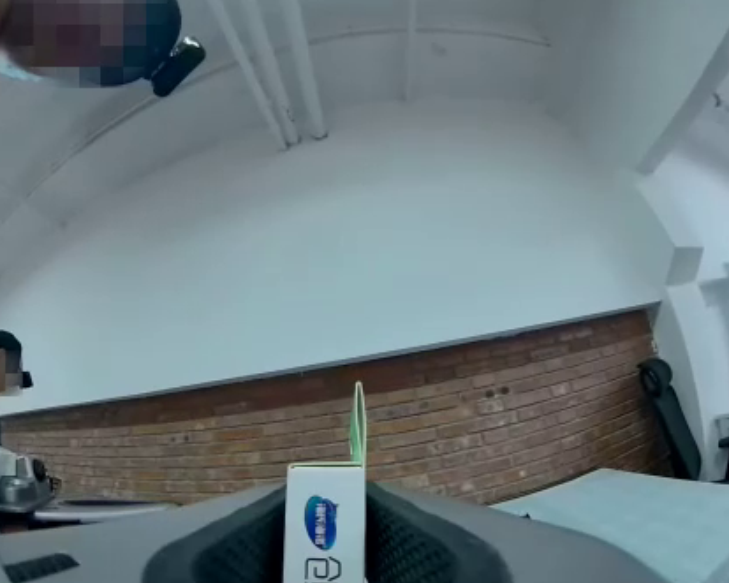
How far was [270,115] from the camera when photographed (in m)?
1.328

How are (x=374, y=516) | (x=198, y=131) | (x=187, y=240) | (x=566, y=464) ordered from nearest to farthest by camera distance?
(x=374, y=516), (x=566, y=464), (x=187, y=240), (x=198, y=131)

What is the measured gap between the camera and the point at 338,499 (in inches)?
2.65

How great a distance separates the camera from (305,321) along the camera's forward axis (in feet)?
3.406

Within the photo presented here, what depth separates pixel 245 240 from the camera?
4.065ft

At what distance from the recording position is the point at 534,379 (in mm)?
1034

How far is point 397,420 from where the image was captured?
0.979 m

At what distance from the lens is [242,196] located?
1.376 m

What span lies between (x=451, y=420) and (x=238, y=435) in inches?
36.07

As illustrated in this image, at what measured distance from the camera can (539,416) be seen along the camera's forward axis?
96.1 centimetres

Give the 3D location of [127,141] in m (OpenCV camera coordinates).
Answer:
(-1.603, -1.172, 1.413)

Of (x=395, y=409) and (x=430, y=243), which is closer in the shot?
(x=395, y=409)

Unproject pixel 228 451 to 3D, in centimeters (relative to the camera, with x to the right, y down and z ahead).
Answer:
(-59.3, 68.1, 92.1)

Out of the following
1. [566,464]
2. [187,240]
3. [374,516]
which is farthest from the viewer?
[187,240]

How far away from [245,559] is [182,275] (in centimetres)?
143.9

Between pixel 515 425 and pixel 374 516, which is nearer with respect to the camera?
pixel 374 516

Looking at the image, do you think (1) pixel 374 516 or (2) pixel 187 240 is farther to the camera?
(2) pixel 187 240

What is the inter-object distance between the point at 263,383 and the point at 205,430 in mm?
367

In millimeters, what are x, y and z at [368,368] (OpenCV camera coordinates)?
(22, 321, 1077)

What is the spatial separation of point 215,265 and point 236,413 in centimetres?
71.3

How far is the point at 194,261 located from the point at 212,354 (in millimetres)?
526

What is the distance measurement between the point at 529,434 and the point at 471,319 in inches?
21.71

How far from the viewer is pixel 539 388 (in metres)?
1.016
